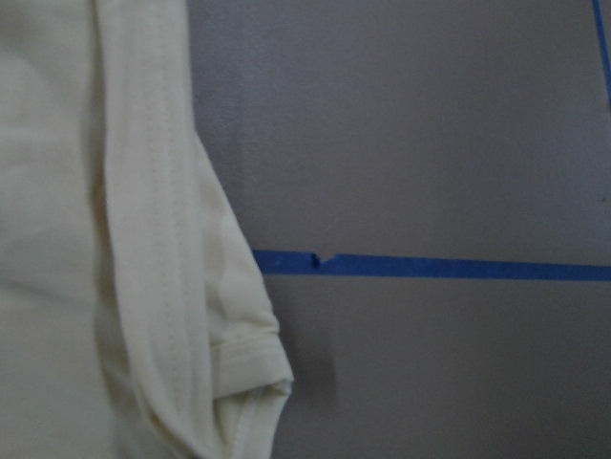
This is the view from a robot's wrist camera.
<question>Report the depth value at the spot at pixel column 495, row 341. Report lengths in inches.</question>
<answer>It's about 9.2 inches away.</answer>
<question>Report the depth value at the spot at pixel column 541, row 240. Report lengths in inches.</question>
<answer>It's about 10.6 inches away.</answer>
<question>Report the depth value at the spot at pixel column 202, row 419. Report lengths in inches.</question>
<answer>It's about 5.9 inches away.</answer>
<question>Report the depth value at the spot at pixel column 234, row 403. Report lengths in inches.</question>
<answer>It's about 6.4 inches away.</answer>
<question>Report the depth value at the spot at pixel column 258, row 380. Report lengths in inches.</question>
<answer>It's about 6.3 inches away.</answer>
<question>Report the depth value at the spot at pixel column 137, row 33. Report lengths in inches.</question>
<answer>It's about 6.2 inches away.</answer>
